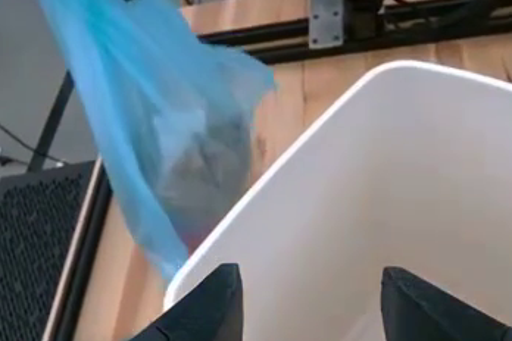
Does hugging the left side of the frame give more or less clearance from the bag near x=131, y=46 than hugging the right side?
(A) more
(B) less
B
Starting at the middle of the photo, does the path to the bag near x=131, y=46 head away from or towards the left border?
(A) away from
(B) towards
B
